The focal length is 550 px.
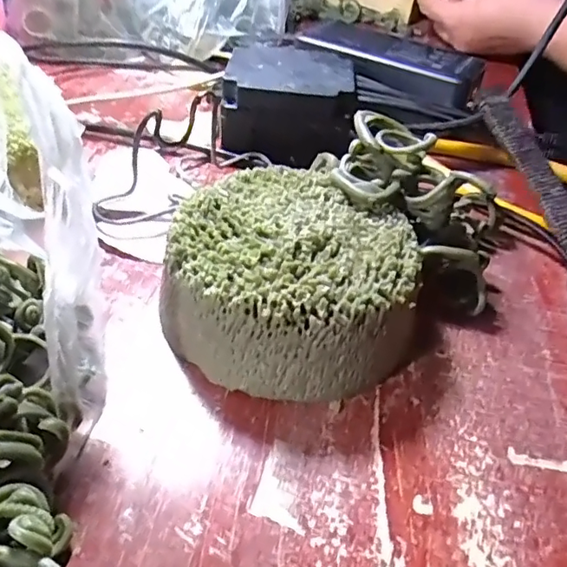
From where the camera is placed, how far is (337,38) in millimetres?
384

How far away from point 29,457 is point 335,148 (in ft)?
0.795

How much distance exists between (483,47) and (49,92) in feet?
1.522

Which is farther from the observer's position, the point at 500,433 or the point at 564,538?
the point at 500,433

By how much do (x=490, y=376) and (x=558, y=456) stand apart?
39mm

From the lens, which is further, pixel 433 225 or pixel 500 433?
pixel 433 225

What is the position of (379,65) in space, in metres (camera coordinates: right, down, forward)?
(0.064, -0.147, 0.369)

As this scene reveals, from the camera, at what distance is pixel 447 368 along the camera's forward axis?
23.0cm

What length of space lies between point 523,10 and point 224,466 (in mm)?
487

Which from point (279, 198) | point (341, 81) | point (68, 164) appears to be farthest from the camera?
point (341, 81)

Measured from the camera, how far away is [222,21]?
44.3cm

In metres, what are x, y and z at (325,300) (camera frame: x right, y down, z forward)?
(0.015, 0.006, 0.192)

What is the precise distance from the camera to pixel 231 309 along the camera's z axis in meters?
0.193

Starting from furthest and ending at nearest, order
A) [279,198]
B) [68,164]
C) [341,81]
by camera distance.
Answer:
[341,81] > [279,198] > [68,164]

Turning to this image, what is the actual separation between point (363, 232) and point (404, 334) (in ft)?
0.153

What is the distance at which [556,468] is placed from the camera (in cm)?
19.7

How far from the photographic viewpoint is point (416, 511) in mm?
181

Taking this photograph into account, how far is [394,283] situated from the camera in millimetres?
206

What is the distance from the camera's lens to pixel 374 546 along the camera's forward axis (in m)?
0.171

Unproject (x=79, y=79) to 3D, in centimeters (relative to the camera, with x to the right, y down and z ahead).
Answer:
(-15.6, -15.6, 42.0)

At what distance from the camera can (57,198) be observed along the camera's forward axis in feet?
0.559

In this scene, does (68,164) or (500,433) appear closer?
(68,164)
